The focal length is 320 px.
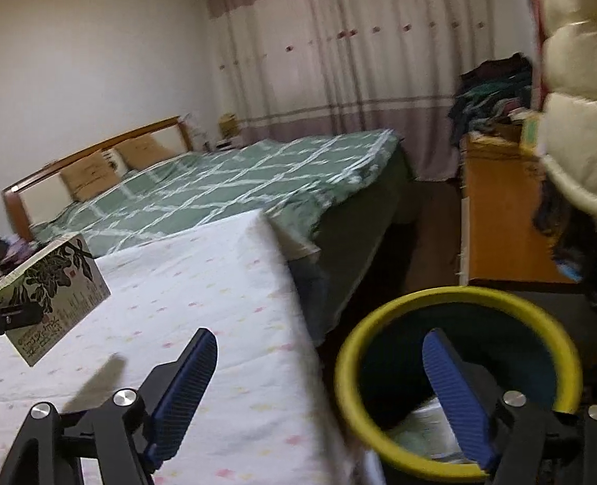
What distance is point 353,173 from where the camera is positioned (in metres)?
1.276

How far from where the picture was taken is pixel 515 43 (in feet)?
5.990

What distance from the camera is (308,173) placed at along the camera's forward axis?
4.714 feet

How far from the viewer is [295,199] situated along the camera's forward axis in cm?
103.9

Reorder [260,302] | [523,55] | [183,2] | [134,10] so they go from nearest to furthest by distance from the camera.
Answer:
[260,302] < [523,55] < [134,10] < [183,2]

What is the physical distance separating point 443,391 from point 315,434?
12.7 cm

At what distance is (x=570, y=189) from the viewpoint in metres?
0.290

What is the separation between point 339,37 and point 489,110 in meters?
1.613

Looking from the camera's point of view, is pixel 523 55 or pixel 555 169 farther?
pixel 523 55

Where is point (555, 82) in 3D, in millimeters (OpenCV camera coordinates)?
(349, -228, 295)

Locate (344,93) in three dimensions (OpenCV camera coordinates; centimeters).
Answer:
(41.4, -138.9, 274.1)

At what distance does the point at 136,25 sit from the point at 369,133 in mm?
2528

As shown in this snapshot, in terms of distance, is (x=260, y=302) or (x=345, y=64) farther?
(x=345, y=64)

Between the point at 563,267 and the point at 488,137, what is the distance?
1.314 meters

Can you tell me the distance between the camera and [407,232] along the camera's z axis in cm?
203.4

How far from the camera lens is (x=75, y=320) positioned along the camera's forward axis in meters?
0.244

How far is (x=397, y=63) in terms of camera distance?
239.8 centimetres

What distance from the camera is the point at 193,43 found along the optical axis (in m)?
2.966

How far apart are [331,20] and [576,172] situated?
116.04 inches

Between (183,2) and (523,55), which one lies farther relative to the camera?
(183,2)

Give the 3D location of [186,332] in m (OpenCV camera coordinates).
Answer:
(-0.112, 0.089, 0.299)

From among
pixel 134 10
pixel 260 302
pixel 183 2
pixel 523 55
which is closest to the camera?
pixel 260 302

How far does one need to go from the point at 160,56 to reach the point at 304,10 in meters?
1.491
